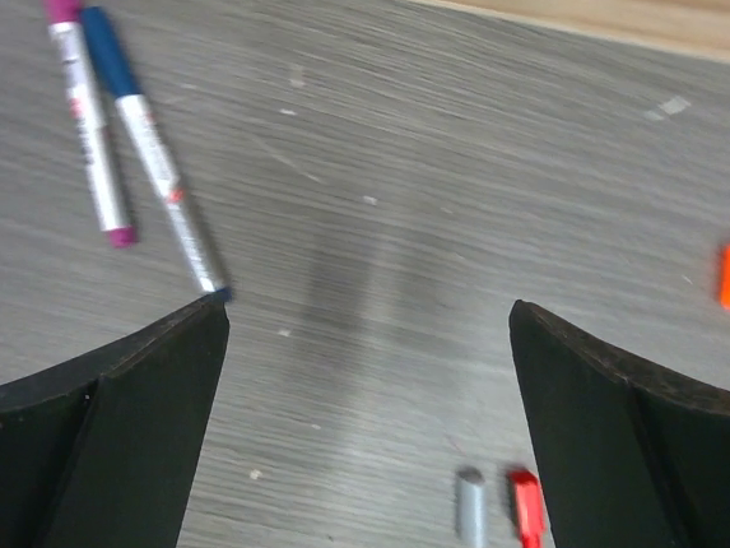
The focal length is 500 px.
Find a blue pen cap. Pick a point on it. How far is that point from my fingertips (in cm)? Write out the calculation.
Where the fingertips would meet: at (367, 310), depth ≈ 14.9 cm
Blue pen cap: at (110, 60), depth ≈ 21.6 cm
Forward = object depth − fingertip depth = 21.6 − 14.9 = 6.7 cm
Right of the fingertips ≈ -11.3 cm
Down from the fingertips ≈ -10.1 cm
Total distance = √(forward² + right² + down²) = √(6.7² + (-11.3)² + (-10.1)²) = 16.6 cm
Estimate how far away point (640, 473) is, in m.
0.08
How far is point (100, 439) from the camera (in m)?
0.08
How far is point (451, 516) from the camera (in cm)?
23.3
